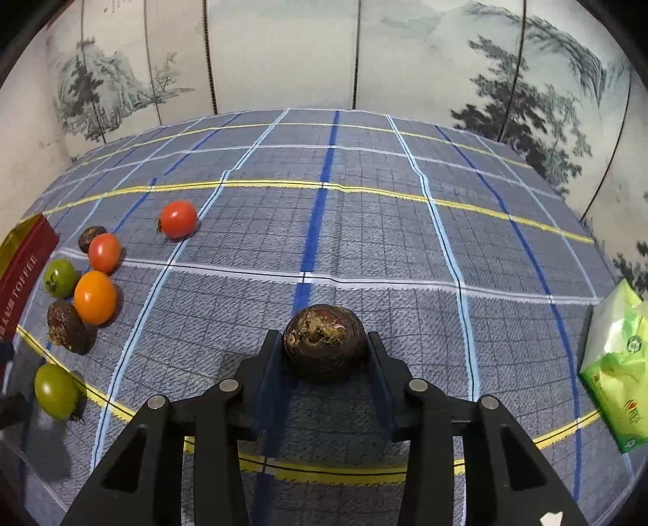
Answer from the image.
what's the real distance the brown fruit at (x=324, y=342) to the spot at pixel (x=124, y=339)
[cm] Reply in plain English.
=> Straight-line distance, the brown fruit at (x=324, y=342) to the spot at pixel (x=124, y=339): 13.2 cm.
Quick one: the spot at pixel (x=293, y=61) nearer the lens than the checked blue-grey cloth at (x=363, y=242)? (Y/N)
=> N
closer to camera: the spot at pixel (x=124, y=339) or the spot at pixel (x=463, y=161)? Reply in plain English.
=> Depth-wise, of the spot at pixel (x=124, y=339) and the spot at pixel (x=463, y=161), the nearer is the spot at pixel (x=124, y=339).
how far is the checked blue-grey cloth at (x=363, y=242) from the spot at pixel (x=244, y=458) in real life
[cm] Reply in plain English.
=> The distance separating the spot at pixel (x=244, y=458) and the checked blue-grey cloth at (x=363, y=242) is roughly 15.3 cm.
